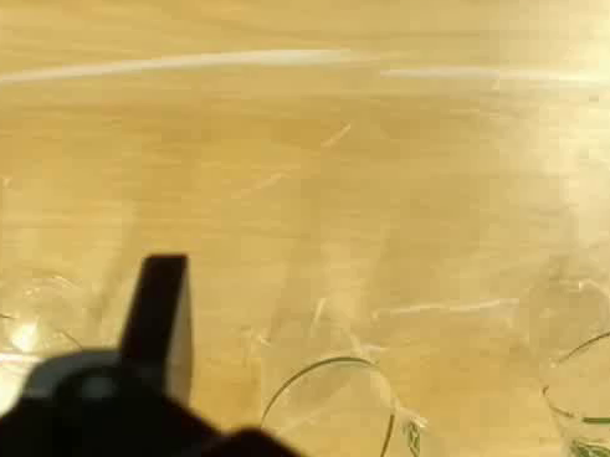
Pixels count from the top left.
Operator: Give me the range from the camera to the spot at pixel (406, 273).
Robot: 17.9 inches
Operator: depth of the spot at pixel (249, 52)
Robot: 16.1 inches
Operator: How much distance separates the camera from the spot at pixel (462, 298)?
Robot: 18.3 inches
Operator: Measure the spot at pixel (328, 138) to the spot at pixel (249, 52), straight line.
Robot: 2.1 inches
